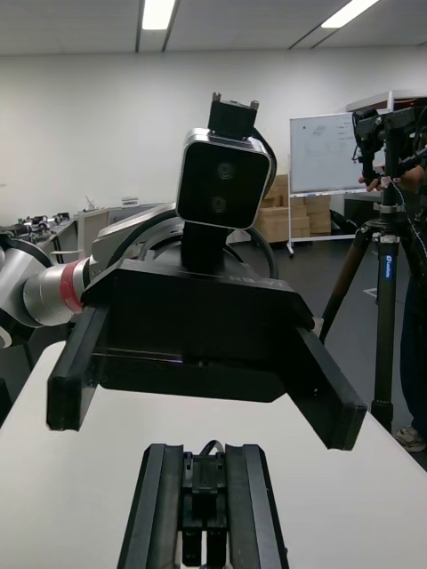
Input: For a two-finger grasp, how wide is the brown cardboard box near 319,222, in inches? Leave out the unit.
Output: 11.7
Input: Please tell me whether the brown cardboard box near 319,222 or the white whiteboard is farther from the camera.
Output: brown cardboard box
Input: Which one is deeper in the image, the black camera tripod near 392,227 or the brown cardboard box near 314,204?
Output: brown cardboard box
